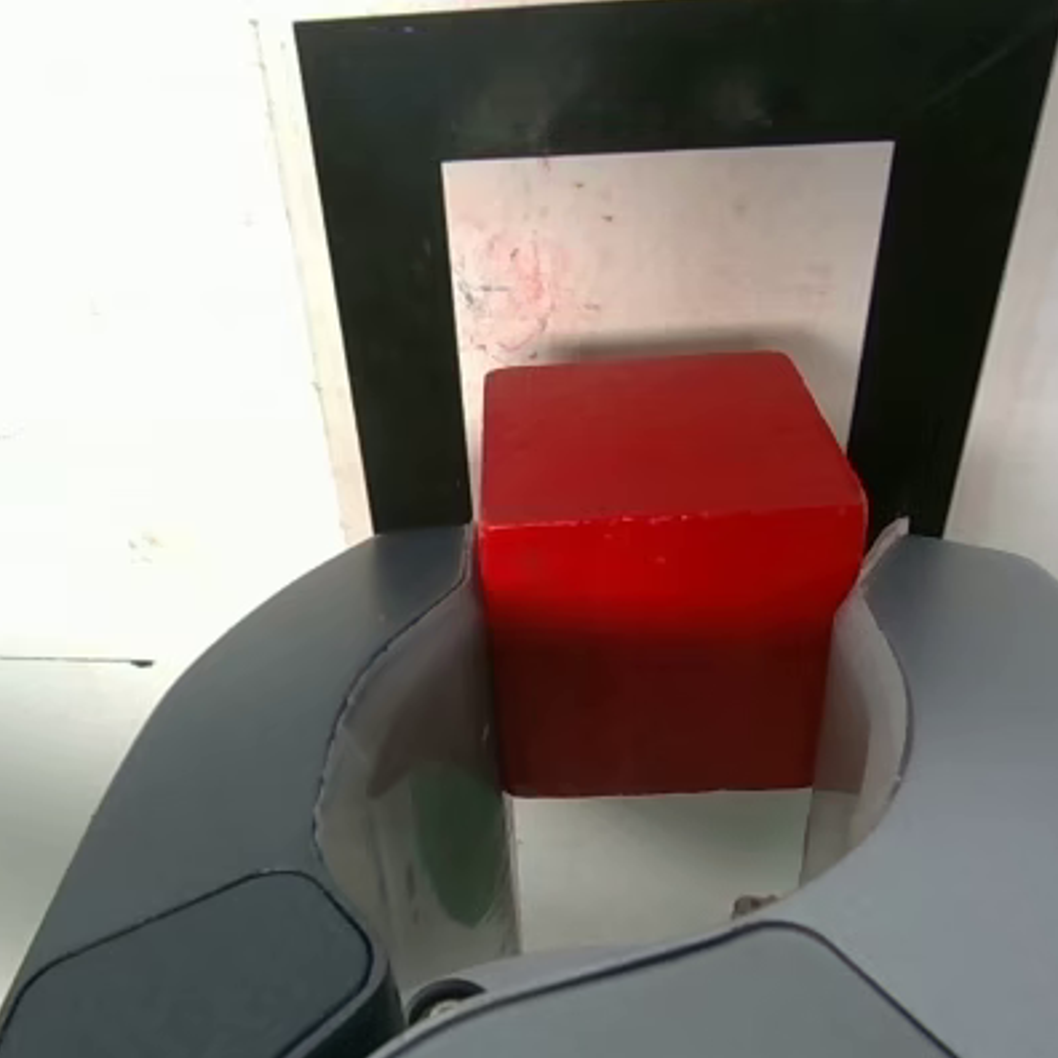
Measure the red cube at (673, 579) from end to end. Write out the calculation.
True size ≈ 5.6 cm
Edge pixels: (664, 359), (682, 789)
Size in pixels = √((682 - 664)² + (789 - 359)²) = 430 px
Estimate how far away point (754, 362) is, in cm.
13.8
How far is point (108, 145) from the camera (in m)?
0.15
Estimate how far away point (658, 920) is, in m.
0.25
